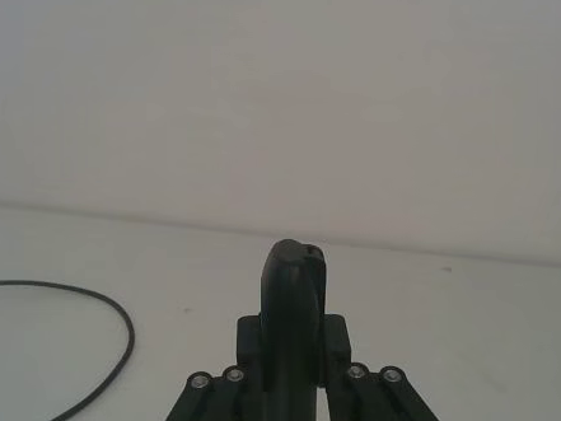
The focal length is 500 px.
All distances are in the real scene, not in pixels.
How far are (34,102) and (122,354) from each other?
357 mm

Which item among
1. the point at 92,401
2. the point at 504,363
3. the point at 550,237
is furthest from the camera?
the point at 550,237

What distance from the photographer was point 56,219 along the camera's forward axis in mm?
617

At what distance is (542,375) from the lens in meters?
0.391

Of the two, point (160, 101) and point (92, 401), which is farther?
point (160, 101)

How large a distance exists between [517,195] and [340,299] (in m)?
0.229

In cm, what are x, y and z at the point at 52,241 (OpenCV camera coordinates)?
(-26.1, 3.5, 56.6)

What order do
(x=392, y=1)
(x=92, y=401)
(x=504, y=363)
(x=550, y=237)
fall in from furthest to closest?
(x=550, y=237) > (x=392, y=1) > (x=504, y=363) > (x=92, y=401)

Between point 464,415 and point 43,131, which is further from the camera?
point 43,131

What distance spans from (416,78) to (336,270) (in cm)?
21.1

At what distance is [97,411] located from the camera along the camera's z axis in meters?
0.341

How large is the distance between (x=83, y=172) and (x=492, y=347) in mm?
497

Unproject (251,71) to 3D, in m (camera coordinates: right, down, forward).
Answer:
(-0.031, -0.146, 0.535)

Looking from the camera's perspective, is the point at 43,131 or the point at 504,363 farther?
the point at 43,131

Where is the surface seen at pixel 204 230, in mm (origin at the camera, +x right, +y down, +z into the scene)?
(-92, 25, 606)

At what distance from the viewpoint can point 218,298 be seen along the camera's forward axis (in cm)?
47.2

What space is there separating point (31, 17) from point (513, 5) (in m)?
0.498

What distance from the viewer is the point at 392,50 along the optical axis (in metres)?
0.503

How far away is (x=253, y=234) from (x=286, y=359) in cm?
44.8

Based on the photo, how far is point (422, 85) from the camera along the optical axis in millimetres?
511

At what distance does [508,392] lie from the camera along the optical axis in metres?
0.373

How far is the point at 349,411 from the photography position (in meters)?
0.143

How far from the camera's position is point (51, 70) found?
575 millimetres
